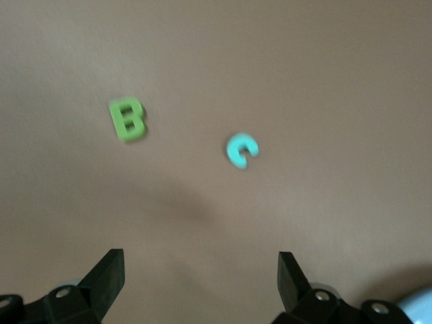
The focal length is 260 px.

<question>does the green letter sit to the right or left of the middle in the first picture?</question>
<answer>left</answer>
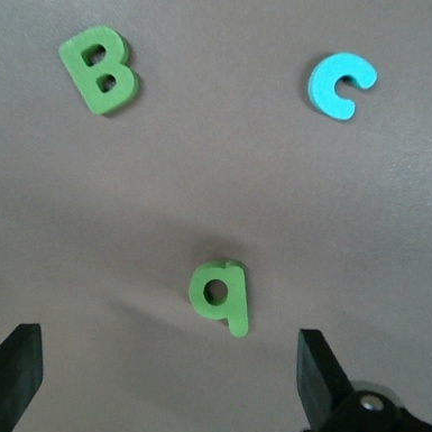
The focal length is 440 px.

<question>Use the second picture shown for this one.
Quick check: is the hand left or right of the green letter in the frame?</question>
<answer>right</answer>
